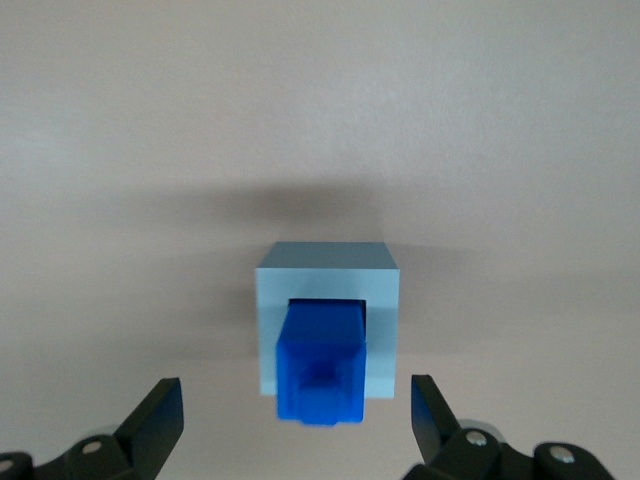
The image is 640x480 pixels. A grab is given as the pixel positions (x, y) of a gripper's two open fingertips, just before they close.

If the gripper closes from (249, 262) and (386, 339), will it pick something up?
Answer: No

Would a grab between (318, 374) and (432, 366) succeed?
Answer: No

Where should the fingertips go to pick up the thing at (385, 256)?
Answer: [[247, 377], [397, 368]]

